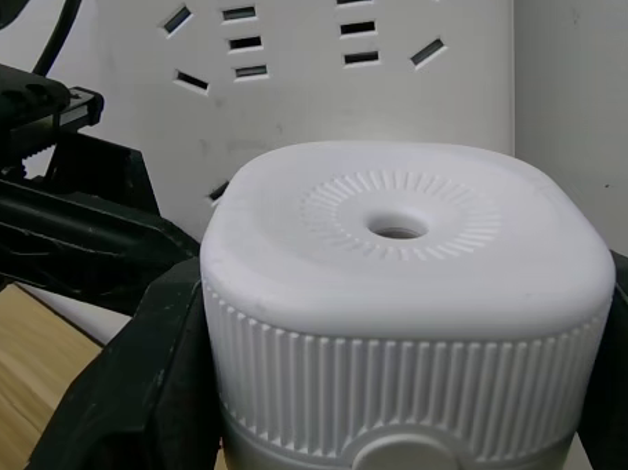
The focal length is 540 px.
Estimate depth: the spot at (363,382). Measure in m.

approximately 0.06 metres

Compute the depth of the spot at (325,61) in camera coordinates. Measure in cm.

approximately 11 centimetres

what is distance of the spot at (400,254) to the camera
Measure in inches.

approximately 3 inches

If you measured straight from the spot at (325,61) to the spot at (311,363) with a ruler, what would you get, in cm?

approximately 7 centimetres

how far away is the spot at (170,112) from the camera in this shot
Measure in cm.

approximately 12 centimetres

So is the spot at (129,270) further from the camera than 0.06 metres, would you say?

yes

